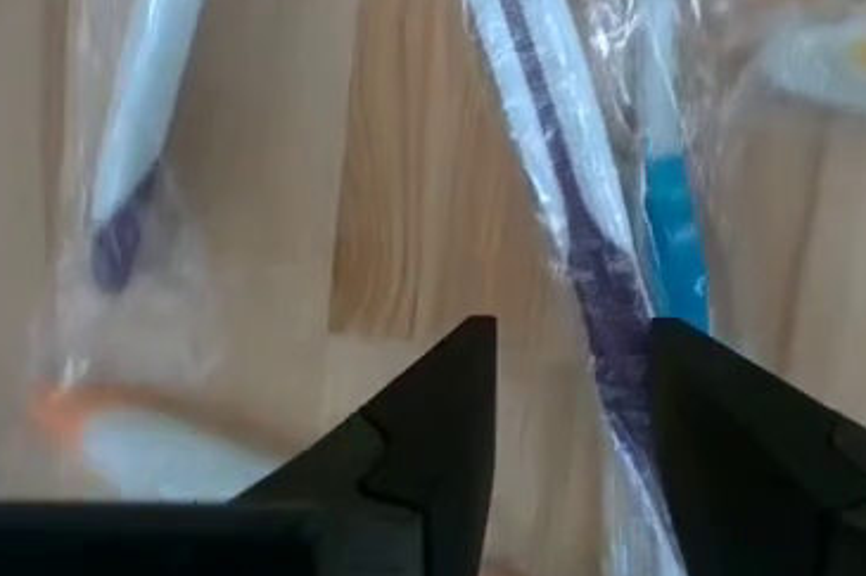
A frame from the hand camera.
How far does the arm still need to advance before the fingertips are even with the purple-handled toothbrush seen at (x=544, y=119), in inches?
Approximately 0.9 in
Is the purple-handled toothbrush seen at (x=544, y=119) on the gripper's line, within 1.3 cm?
No
